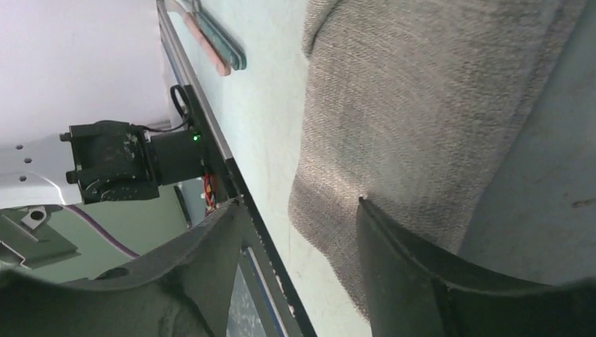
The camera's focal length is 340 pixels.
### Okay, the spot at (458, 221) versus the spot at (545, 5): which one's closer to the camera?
The spot at (545, 5).

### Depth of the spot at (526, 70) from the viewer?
7.1 centimeters.

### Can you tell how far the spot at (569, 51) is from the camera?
7.4 centimeters.

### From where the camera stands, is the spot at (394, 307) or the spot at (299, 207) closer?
The spot at (394, 307).

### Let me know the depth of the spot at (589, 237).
8.0 centimeters.

